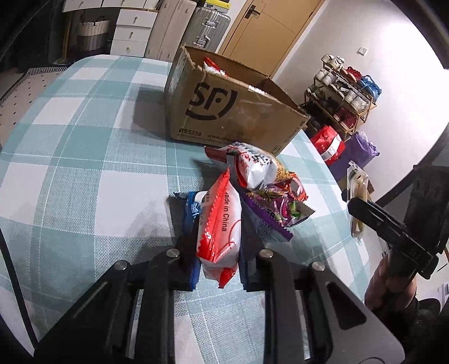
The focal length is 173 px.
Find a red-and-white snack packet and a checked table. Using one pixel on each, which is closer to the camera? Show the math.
Red-and-white snack packet: at (220, 223), depth ≈ 8.7 cm
Checked table: at (84, 157), depth ≈ 15.5 cm
Compare the depths: 8.7 < 15.5
Answer: red-and-white snack packet
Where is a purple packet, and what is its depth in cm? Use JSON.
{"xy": [276, 210], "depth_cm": 16.0}
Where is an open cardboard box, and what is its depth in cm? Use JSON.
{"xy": [224, 112], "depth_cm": 20.6}
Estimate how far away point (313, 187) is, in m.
0.320
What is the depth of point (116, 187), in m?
0.156
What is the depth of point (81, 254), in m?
0.102
